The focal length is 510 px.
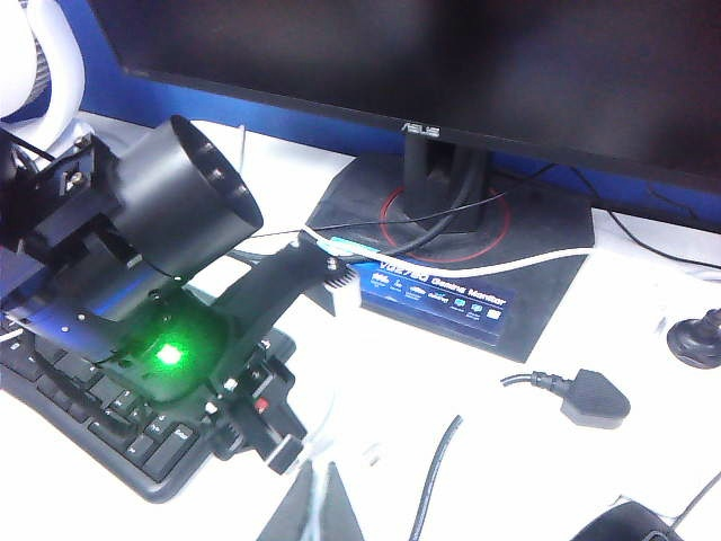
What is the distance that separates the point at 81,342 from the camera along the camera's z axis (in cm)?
22.3

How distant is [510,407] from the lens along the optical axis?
372mm

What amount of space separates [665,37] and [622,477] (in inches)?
9.66

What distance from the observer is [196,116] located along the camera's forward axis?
691mm

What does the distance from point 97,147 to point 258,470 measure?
0.793 feet

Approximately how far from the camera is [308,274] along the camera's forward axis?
29.7cm

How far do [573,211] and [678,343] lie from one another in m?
0.174

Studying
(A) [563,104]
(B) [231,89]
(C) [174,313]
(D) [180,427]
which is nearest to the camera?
(C) [174,313]

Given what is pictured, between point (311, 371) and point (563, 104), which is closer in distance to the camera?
point (563, 104)

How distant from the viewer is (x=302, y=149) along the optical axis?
620 mm

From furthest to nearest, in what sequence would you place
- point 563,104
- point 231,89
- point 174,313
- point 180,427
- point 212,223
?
point 231,89 > point 180,427 > point 563,104 > point 174,313 > point 212,223

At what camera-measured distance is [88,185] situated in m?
0.193

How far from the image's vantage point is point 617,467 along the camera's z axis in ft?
1.018

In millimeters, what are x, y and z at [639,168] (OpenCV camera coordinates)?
(168, -62, 318)

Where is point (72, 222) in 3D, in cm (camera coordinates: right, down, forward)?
(-11.1, -1.7, 19.4)

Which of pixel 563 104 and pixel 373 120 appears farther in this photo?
pixel 373 120

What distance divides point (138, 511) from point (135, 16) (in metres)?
0.380

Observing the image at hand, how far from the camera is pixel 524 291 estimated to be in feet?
1.408

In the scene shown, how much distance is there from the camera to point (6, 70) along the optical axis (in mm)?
535

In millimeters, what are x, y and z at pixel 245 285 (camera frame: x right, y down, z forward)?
(-69, 10, 290)

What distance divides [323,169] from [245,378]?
35.1cm

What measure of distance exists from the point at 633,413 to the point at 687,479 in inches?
1.84

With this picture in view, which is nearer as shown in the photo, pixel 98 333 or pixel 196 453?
pixel 98 333
